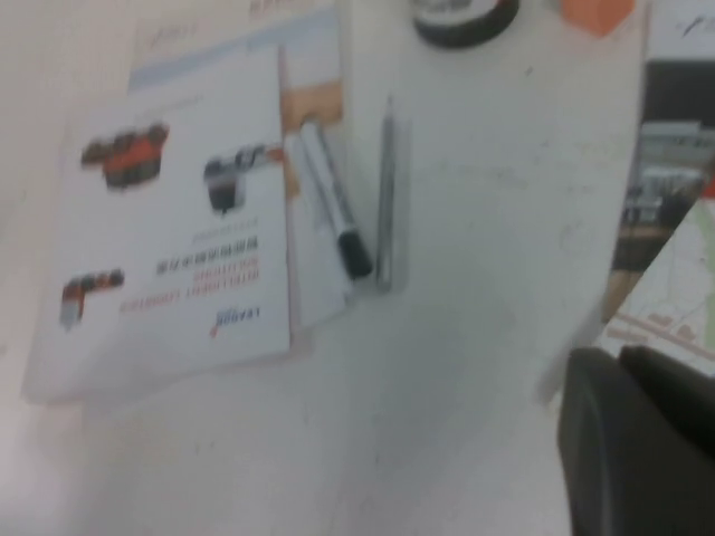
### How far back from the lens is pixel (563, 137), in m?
Approximately 0.46 m.

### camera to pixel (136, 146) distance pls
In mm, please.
Approximately 599 mm.

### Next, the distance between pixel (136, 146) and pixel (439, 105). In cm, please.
Approximately 27 cm.

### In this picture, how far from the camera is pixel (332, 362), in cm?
Approximately 44 cm.

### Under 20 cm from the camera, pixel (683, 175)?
No.

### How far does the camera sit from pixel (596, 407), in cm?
Approximately 10 cm.

